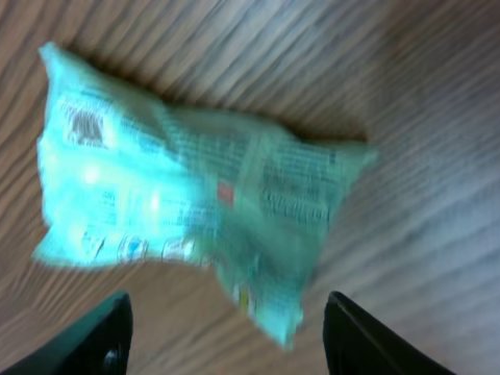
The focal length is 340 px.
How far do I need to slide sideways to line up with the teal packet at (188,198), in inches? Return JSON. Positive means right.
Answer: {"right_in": -0.5}
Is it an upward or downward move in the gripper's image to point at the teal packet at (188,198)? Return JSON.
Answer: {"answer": "up"}
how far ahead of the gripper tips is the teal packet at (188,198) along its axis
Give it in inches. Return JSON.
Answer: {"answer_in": 1.4}
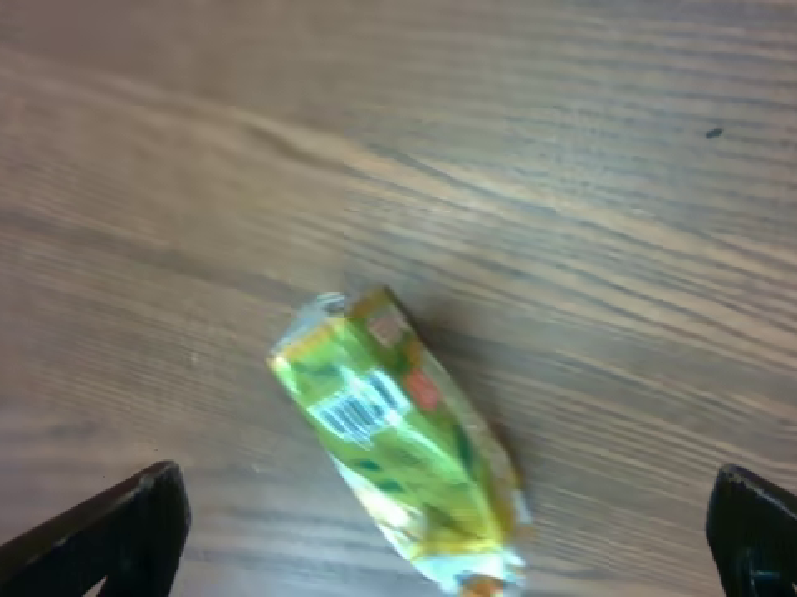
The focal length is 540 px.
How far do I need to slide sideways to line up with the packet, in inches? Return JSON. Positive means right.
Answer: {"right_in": -0.6}
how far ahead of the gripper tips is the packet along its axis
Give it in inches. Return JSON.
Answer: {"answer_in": 3.3}
